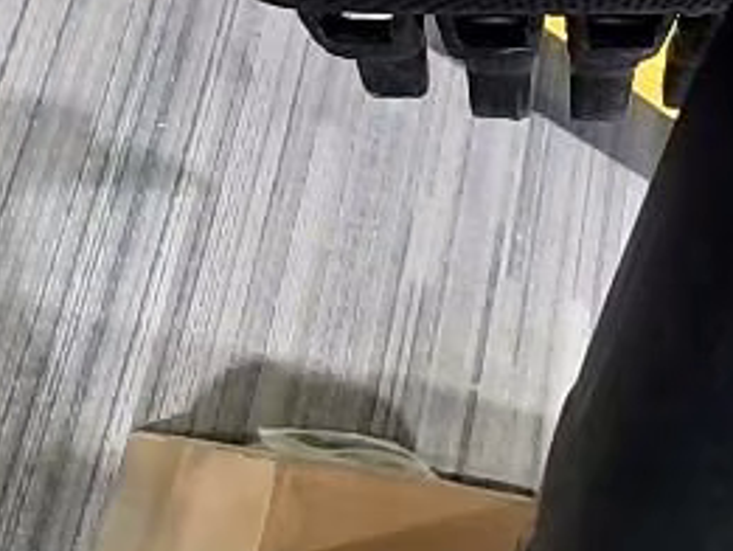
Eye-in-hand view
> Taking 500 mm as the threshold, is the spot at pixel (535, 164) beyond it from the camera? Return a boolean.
true
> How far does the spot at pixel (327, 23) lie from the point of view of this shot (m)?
0.131 m
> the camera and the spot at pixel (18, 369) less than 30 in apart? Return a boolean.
true
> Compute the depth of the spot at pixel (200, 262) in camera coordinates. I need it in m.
0.693 m
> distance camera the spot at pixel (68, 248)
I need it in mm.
645 mm
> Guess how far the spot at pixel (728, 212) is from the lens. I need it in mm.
60 mm
